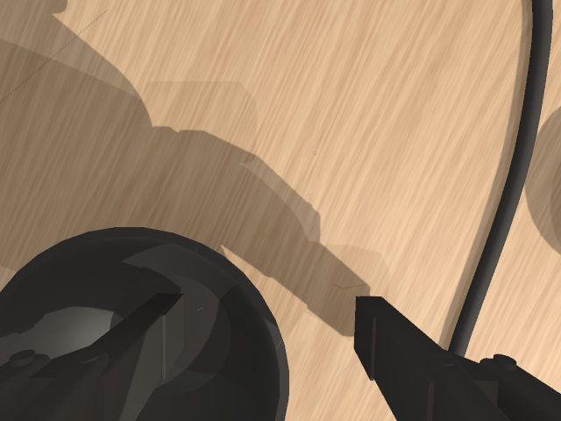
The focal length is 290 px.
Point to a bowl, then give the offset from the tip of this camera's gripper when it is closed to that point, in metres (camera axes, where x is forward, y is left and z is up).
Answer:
[121,281], offset (-0.003, 0.060, 0.017)

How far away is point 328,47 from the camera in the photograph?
0.123m

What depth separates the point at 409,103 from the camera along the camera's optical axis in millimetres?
124

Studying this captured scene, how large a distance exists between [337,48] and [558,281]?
0.456 ft

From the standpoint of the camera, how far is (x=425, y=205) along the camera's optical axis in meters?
0.126

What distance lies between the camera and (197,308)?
124mm

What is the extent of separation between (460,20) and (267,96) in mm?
86

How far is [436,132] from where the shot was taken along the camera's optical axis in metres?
0.125

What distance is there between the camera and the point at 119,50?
0.402 feet

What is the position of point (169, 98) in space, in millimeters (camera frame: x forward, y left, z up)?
(123, 47, 47)

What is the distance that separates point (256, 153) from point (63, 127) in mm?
82

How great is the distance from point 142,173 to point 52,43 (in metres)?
0.065

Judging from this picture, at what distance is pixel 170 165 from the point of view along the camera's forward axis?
12.5cm

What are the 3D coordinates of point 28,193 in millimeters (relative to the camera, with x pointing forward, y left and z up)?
(125, 107, 7)

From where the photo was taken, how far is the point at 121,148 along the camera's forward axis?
0.124m
